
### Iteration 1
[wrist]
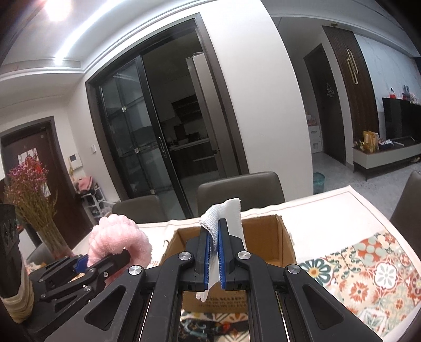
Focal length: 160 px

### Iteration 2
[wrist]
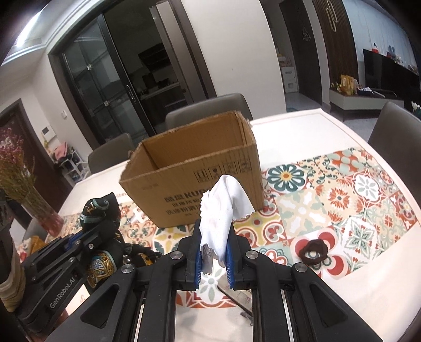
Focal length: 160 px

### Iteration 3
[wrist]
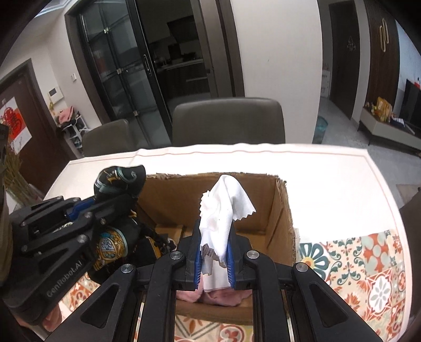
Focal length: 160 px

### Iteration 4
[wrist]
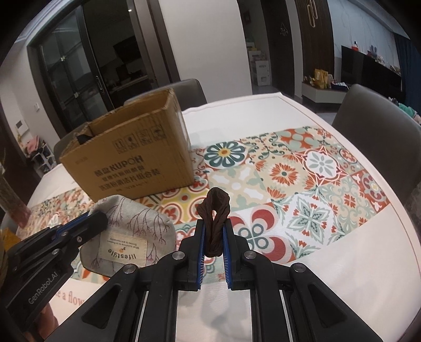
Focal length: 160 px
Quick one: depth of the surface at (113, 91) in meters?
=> 2.53
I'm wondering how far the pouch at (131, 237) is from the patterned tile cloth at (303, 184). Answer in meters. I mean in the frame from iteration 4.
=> 0.26
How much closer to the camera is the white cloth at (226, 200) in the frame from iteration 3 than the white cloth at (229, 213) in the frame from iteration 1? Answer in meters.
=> 0.04
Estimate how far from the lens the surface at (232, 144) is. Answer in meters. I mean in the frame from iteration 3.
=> 0.51
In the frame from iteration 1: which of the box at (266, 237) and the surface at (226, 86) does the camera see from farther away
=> surface at (226, 86)
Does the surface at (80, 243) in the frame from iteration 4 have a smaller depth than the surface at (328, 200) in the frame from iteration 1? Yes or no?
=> yes
